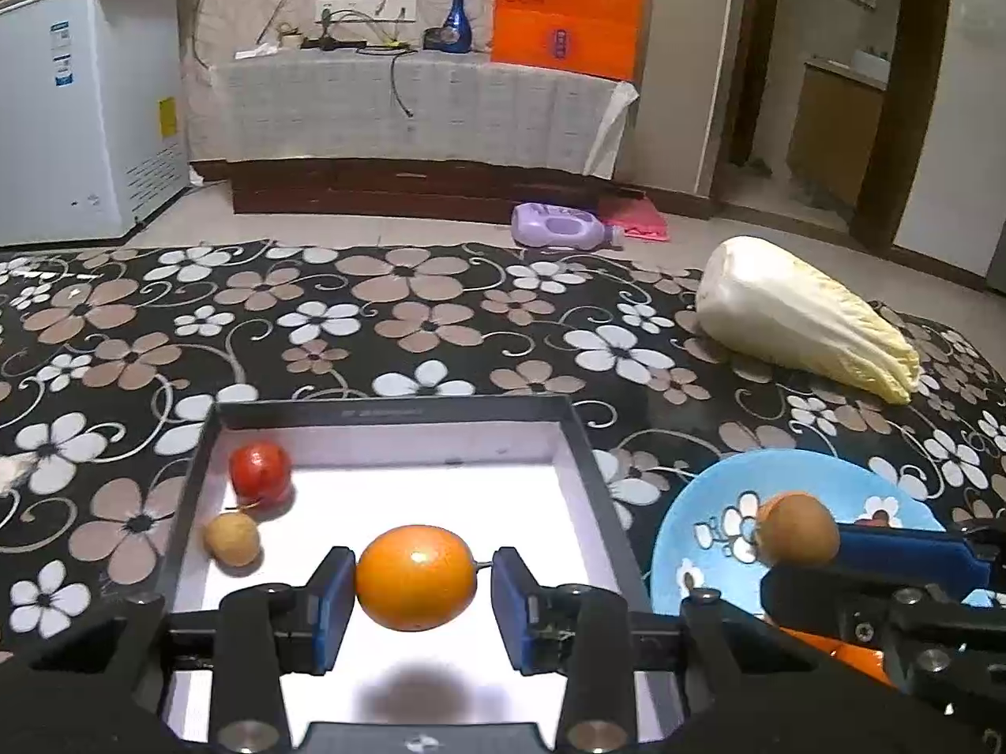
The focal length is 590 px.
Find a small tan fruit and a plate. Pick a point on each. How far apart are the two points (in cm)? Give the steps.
Small tan fruit: pixel (230, 538), depth ≈ 23.9 cm
Plate: pixel (711, 505), depth ≈ 25.9 cm
Gap across the image ≈ 22.0 cm
Depth gap = 25.9 - 23.9 = 2.0 cm
Distance = √(gap across the image² + depth gap²) = √(22.0² + 2.0²) = 22.1 cm
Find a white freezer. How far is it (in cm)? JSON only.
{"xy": [47, 99], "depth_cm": 127.5}
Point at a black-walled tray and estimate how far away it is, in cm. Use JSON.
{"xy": [395, 410], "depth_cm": 28.3}
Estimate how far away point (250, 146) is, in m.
1.619
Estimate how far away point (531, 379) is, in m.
0.371
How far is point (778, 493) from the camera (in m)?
0.251
